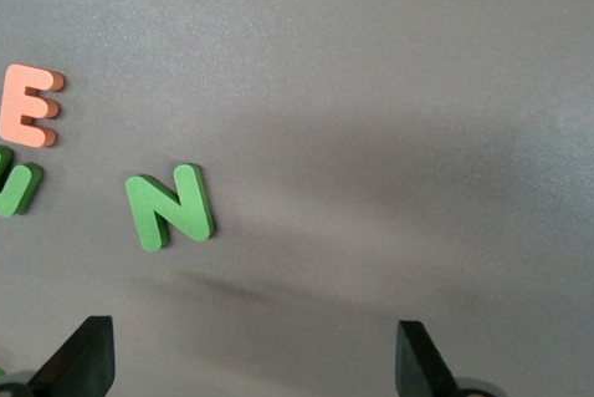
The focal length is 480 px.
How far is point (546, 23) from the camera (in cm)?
18.1
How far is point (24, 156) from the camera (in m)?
0.200
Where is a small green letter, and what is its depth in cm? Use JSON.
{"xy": [6, 196], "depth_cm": 19.5}
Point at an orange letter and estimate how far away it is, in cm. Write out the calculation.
Pixel: (21, 106)
Endpoints: (25, 144), (36, 68)
Span in the image = sqrt((36 - 25)**2 + (144 - 68)**2) = 77 px
Actual span ~ 3.1 cm
Depth = focal length * actual span / span in the image = 480 * 3.1 / 77 = 19.3 cm
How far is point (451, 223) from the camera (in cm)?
19.3
